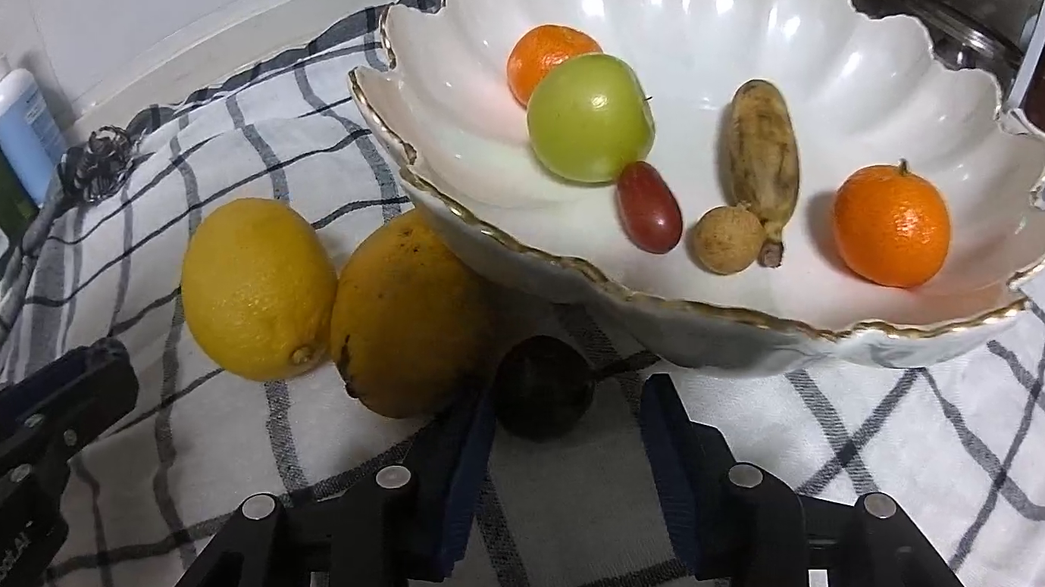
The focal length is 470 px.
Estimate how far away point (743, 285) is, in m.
0.148
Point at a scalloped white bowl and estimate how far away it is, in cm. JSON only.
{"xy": [786, 1], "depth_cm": 23.4}
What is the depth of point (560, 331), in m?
0.148
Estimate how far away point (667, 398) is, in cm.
9.9
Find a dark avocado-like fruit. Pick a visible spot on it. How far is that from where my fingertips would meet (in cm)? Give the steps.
Where the fingertips would meet: pixel (570, 393), depth ≈ 12.9 cm
Dark avocado-like fruit: pixel (545, 386), depth ≈ 11.3 cm
Forward = object depth - fingertip depth = 11.3 - 12.9 = -1.6 cm
Right of the fingertips ≈ -0.6 cm
Down from the fingertips ≈ -0.6 cm
Straight-line distance = sqrt(forward^2 + right^2 + down^2) = sqrt((-1.6)^2 + (-0.6)^2 + (-0.6)^2) = 1.8 cm
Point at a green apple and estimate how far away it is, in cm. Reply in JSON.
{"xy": [589, 120], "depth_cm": 15.3}
